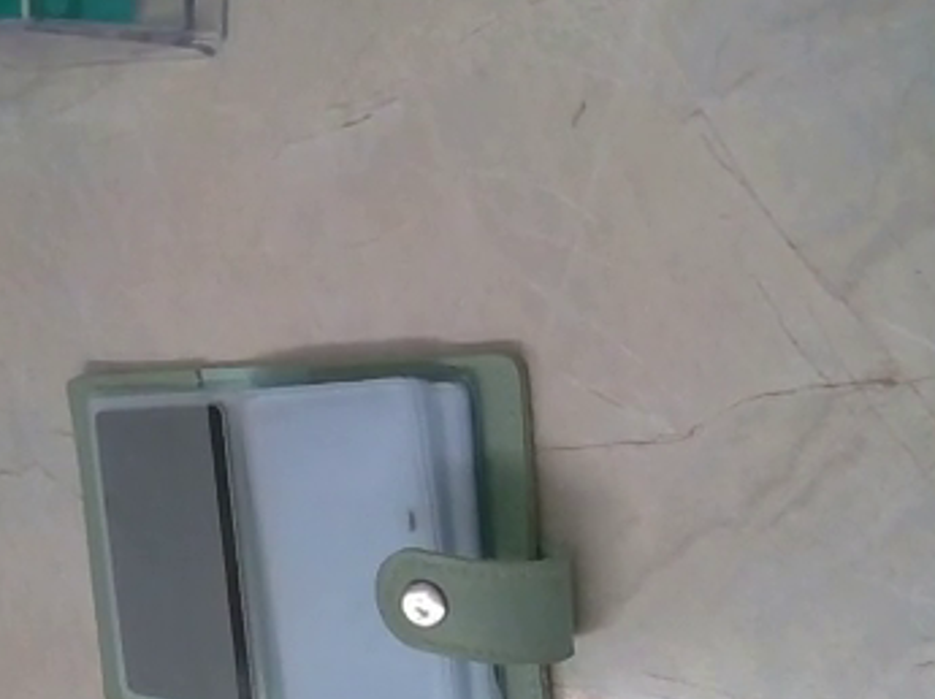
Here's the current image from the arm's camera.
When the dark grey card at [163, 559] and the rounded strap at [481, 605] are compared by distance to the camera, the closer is the rounded strap.
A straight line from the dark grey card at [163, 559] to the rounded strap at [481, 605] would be 123 millimetres long.
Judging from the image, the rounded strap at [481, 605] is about 40 millimetres long.
